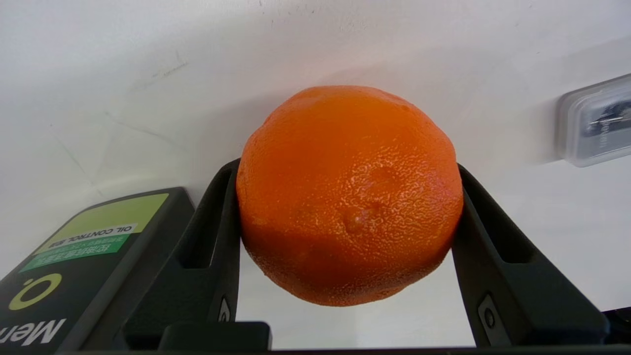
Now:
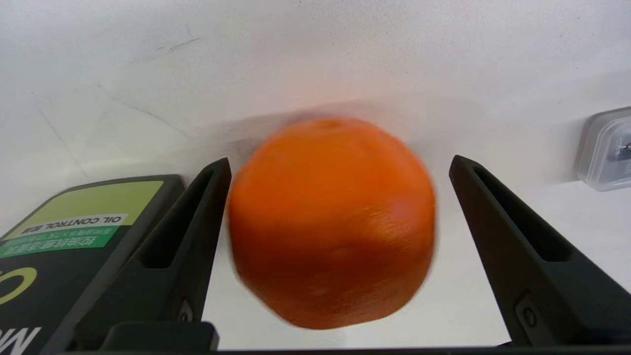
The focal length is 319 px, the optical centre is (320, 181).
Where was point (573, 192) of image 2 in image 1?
[558, 171]
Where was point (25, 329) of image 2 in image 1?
[53, 321]
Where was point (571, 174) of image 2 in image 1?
[553, 153]
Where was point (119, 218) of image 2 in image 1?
[130, 227]
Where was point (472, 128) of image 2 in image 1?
[447, 119]
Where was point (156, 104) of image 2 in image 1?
[156, 125]
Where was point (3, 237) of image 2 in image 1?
[33, 252]
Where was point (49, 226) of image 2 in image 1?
[71, 239]
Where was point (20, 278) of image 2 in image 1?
[48, 282]
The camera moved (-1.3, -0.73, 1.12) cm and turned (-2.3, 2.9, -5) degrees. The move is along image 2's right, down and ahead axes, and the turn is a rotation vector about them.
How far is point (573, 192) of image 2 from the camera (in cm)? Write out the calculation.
In image 1: (558, 171)
Lens distortion: small
With the camera's turn undone = (558, 171) rotated by (2.3, -2.9, 5) degrees = (534, 178)
Shift in x = 534 - 573 = -39 px
Pixels from centre = 534 - 320 = 214 px
Depth = (focal length · move right - pixels from centre · move ahead) / shift = (319 · (-1.3) - 214 · 1.12) / (-39) = (-414.7 - 239.68) / (-39) = -654.38 / (-39) = 16.8 cm
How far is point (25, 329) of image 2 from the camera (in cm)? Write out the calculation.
In image 1: (53, 321)
Lens distortion: small
With the camera's turn undone = (53, 321) rotated by (2.3, -2.9, 5) degrees = (18, 287)
Shift in y = 287 - 329 = -42 px
Pixels from centre = 287 - 181 = 106 px
Depth = (focal length · move down - pixels from centre · move ahead) / shift = (319 · (-0.73) - 106 · 1.12) / (-42) = (-232.87 - 118.72) / (-42) = -351.59 / (-42) = 8.4 cm
